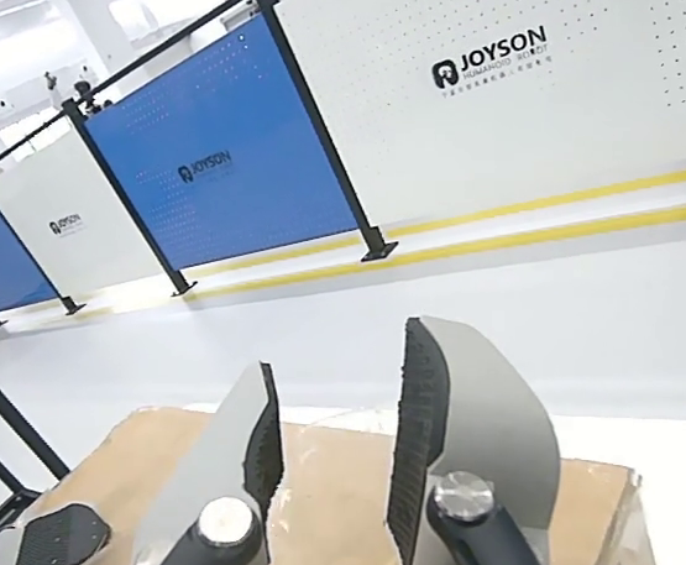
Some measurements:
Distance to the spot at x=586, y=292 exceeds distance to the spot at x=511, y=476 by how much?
159 centimetres
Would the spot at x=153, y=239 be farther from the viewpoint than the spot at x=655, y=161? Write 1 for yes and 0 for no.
1
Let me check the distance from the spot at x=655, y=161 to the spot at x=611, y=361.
88 centimetres
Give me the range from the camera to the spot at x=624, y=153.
197 centimetres
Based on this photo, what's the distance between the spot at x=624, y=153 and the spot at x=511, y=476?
213 centimetres
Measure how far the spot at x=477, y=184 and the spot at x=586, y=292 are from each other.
74 centimetres
